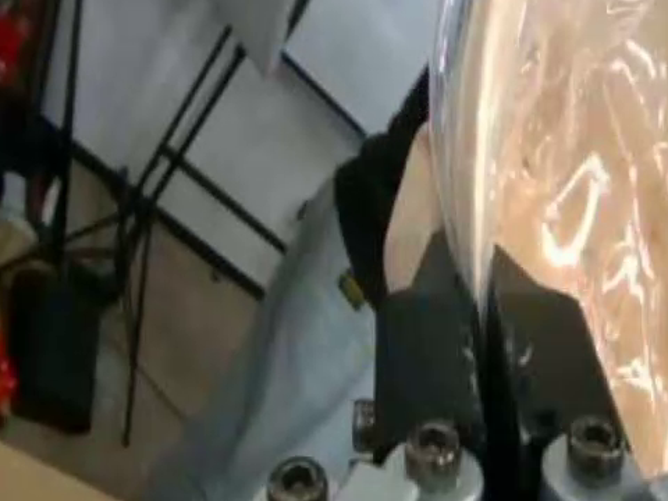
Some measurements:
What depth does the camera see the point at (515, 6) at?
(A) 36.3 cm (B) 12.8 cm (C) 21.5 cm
B

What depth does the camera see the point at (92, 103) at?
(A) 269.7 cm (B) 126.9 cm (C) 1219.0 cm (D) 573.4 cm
A

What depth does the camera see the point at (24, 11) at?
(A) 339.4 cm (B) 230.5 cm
B

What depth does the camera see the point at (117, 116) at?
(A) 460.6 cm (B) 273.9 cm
B

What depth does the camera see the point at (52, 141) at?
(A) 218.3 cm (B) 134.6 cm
A

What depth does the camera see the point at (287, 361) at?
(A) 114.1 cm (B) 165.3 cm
A

